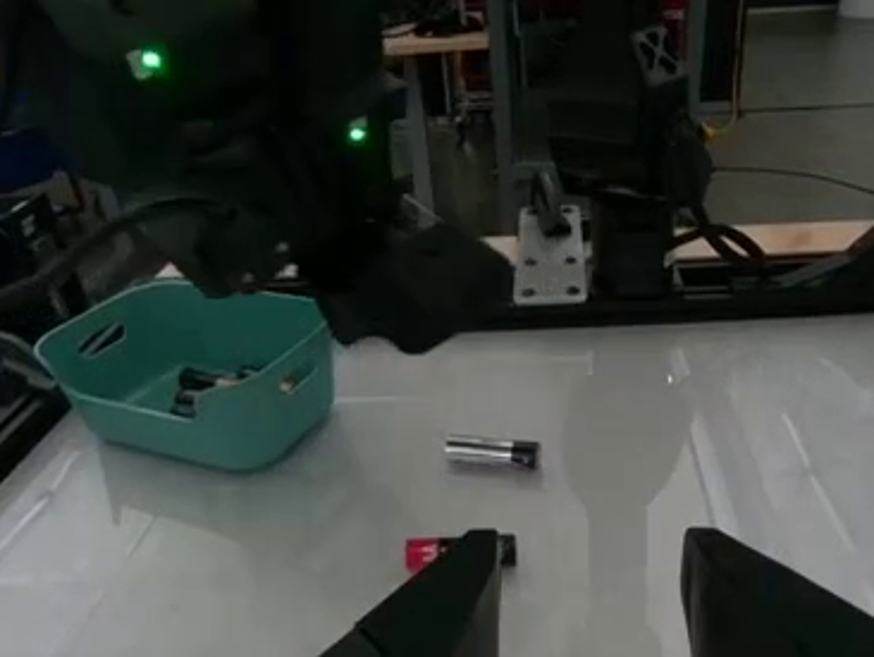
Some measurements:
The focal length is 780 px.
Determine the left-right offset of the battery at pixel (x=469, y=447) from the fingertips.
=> left by 35 millimetres
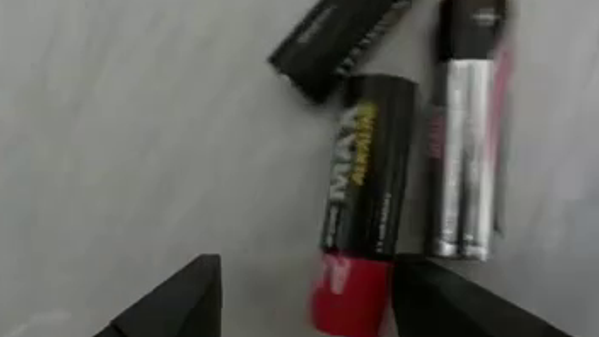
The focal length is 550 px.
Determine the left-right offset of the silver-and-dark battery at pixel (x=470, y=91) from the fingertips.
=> right by 29 millimetres
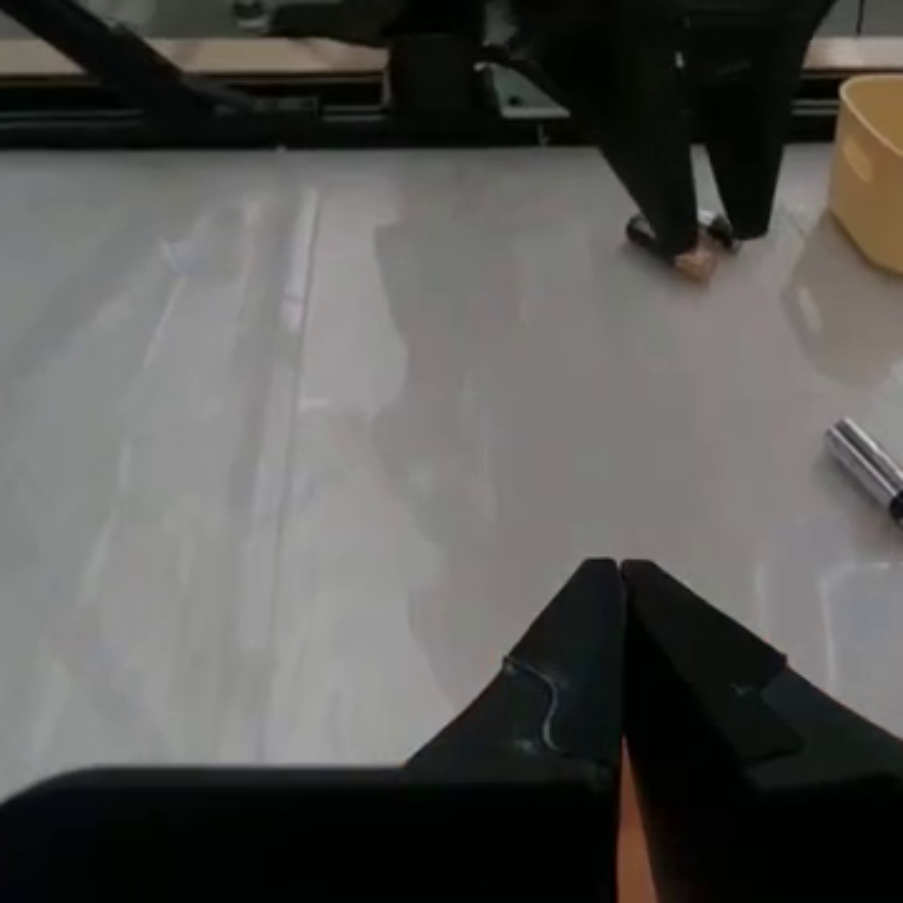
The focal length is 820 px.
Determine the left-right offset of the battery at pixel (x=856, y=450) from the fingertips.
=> right by 106 millimetres
